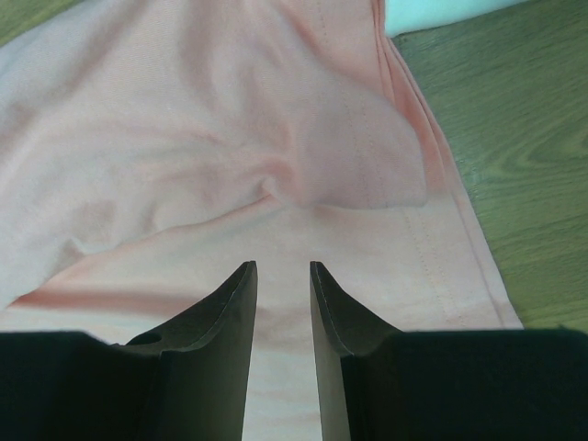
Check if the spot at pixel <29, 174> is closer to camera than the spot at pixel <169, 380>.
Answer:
no
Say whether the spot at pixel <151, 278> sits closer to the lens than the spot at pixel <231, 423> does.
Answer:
no
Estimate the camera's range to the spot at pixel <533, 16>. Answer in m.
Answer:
Looks like 0.142 m.
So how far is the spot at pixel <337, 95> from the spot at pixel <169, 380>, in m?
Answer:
It's about 0.143 m.
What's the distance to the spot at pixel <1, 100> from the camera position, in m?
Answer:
The camera is 0.184 m from the spot at pixel <1, 100>.
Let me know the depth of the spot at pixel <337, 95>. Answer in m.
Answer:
Its depth is about 0.163 m.
